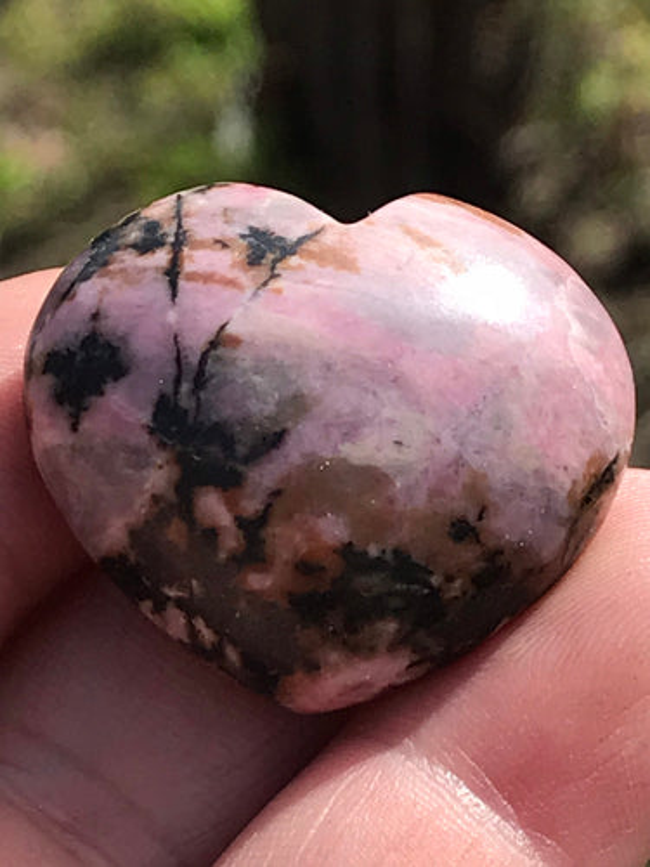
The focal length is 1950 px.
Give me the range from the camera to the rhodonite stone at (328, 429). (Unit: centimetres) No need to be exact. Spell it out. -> Eleven centimetres
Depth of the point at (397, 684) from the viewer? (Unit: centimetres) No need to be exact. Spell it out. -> Twelve centimetres
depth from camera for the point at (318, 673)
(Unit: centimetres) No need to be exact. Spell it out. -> Twelve centimetres
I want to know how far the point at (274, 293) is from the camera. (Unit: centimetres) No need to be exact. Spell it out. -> Eleven centimetres
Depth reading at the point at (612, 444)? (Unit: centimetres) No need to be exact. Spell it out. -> Twelve centimetres
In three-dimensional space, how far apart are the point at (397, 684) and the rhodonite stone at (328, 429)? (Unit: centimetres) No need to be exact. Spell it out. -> Two centimetres
